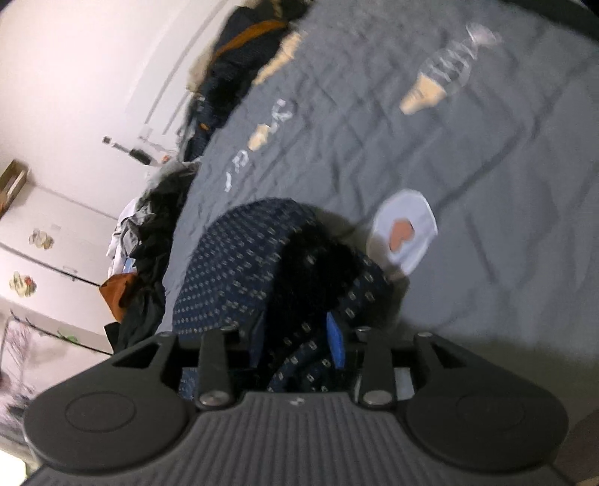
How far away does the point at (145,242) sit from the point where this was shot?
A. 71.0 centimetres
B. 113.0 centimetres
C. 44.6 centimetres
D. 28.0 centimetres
A

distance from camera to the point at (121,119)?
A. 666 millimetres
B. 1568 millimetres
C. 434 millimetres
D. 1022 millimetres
B

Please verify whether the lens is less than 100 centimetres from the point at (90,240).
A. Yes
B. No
B

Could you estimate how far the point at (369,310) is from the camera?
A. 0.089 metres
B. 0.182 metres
B

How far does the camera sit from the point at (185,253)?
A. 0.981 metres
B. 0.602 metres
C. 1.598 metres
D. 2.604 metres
B

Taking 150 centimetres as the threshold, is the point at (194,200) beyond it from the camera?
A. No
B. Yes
A

